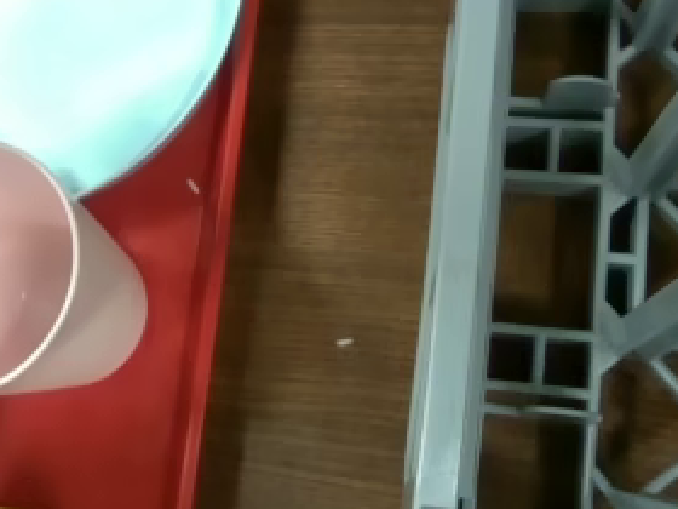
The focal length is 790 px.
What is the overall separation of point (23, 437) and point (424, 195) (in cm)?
17.7

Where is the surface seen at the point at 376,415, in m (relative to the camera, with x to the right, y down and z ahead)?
(0.013, 0.057, 0.276)

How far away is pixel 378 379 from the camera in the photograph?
0.279 meters

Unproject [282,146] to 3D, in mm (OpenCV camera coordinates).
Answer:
(-23, -41, 305)

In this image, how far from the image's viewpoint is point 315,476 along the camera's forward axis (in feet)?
0.899

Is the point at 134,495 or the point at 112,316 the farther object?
the point at 134,495

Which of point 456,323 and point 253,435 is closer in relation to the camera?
point 456,323

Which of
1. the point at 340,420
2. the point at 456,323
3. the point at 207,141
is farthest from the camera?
the point at 207,141

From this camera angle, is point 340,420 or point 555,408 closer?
point 555,408

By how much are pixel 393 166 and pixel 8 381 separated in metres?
0.157

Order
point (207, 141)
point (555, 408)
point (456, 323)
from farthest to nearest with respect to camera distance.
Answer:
point (207, 141), point (555, 408), point (456, 323)

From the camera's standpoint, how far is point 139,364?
0.949 feet

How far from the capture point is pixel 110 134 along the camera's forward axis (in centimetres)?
31.0

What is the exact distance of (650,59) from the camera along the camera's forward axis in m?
0.284

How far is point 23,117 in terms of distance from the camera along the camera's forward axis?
1.046ft

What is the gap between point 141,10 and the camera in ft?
1.055

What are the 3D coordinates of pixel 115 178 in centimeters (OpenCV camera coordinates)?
(-8.4, -2.8, 29.0)

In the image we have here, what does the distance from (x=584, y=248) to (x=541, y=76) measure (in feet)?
0.214

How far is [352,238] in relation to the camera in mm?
292

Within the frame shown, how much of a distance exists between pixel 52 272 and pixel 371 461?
0.140 m

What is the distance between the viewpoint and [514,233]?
0.281 meters

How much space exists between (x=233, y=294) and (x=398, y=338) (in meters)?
0.063

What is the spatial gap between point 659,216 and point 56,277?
21.7cm
